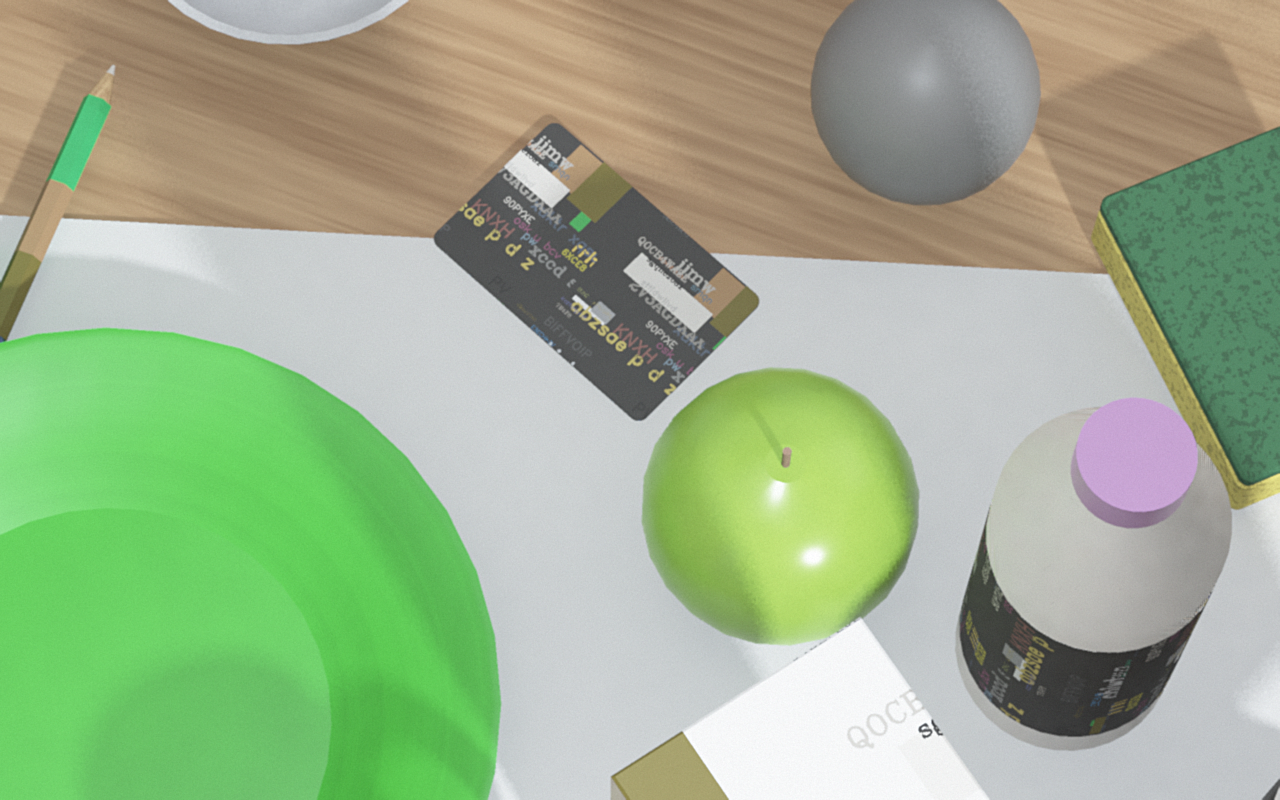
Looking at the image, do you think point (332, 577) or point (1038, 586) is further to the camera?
point (332, 577)

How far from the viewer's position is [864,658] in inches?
35.13

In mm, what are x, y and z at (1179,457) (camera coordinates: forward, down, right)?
(944, 14, 133)

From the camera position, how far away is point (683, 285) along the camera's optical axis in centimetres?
113.5

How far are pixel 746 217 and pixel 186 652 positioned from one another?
0.21 m

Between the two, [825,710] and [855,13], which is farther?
[855,13]

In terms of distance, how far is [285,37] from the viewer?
1138 mm

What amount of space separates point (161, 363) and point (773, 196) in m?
0.19

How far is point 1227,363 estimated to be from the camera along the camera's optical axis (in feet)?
3.60

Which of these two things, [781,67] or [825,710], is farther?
[781,67]

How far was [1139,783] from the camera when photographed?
108.4 centimetres

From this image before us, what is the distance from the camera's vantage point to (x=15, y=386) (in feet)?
3.62

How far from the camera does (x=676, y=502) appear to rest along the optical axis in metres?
1.05

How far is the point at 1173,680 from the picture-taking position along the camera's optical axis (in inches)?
43.08

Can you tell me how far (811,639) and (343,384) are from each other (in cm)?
16.4

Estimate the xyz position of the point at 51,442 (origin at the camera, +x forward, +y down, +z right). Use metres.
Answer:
(1.105, 0.012, -0.170)

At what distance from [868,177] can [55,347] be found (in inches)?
9.47
